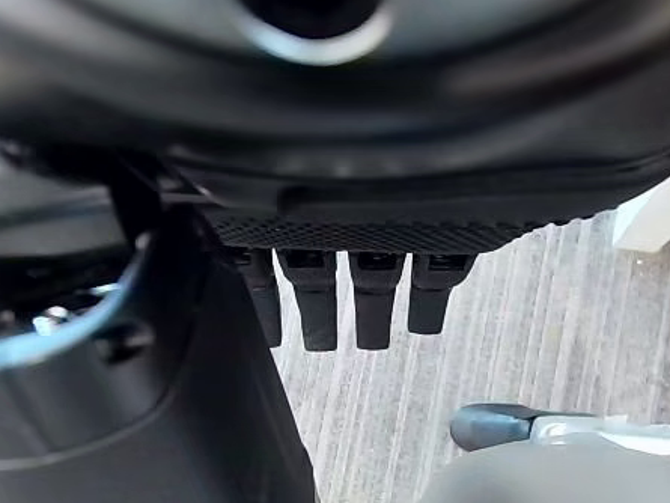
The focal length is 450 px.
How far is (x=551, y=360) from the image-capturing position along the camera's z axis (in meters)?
0.61

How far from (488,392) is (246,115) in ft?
2.15

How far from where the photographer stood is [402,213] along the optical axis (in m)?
0.07

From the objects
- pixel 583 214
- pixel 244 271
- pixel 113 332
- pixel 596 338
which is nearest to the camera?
pixel 113 332

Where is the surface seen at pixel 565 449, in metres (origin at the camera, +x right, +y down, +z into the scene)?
(0.062, 0.054, 0.114)

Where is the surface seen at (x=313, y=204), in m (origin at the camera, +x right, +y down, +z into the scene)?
(-0.003, -0.006, 0.064)

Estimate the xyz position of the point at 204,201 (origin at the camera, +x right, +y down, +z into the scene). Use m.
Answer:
(-0.017, -0.006, 0.061)

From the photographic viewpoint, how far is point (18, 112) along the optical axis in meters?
0.05

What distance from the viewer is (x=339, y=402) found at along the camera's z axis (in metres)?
0.70

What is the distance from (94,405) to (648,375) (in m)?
0.70

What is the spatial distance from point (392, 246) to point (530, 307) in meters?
0.61

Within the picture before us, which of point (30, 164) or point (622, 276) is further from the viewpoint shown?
point (622, 276)

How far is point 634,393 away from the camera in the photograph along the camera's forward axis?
56.7 centimetres

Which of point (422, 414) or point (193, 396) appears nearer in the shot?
point (193, 396)

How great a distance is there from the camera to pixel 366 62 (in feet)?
0.16

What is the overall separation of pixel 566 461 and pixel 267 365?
0.09 metres

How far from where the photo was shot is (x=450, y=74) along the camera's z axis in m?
0.05

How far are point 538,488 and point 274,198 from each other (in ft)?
0.30

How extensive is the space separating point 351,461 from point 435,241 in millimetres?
664

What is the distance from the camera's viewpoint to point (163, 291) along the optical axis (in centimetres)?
5.1

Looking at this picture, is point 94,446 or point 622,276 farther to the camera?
point 622,276

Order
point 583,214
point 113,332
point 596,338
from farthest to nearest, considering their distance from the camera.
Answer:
point 596,338 → point 583,214 → point 113,332

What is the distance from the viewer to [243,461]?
55mm
